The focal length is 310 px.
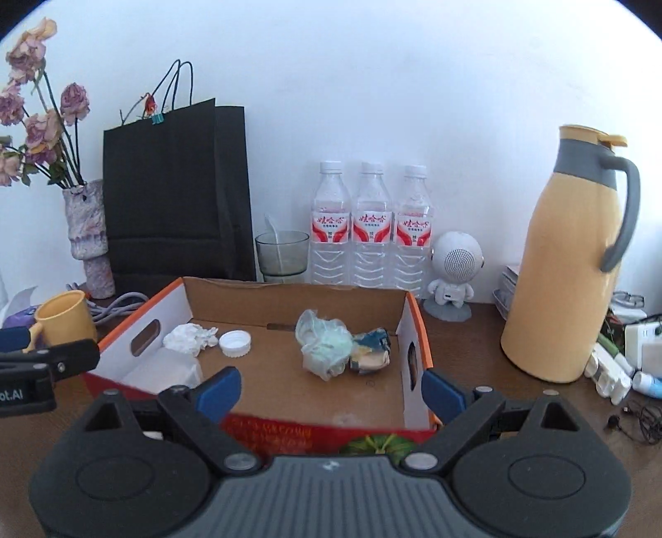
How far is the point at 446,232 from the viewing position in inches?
17.98

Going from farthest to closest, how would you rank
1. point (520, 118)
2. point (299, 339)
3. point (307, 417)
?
point (520, 118) > point (299, 339) > point (307, 417)

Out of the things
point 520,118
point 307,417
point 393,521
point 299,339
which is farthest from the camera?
point 520,118

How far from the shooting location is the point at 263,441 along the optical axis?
21.5cm

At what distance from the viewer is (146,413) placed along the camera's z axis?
0.076 m

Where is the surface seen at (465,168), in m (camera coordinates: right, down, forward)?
(0.216, -0.212, 0.434)

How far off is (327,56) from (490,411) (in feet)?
1.710

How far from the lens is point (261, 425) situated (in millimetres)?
204

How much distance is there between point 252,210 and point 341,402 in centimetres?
36.4

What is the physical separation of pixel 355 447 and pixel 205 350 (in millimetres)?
257

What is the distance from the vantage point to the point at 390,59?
0.371 m

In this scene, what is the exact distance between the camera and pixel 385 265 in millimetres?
473

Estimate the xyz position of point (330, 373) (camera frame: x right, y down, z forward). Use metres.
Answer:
(-0.002, 0.080, 0.324)

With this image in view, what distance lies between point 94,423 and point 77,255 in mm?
600

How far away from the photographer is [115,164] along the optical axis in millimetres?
388

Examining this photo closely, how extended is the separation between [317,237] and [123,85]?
1.793ft

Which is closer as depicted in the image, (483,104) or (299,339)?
(299,339)

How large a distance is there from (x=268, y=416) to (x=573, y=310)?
0.360 meters

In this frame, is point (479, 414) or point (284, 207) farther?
point (284, 207)

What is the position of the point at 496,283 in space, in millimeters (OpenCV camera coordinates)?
(302, -29, 509)

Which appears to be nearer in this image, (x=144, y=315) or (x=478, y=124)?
(x=144, y=315)

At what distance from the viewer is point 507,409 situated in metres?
0.080

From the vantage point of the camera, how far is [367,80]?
0.393 meters
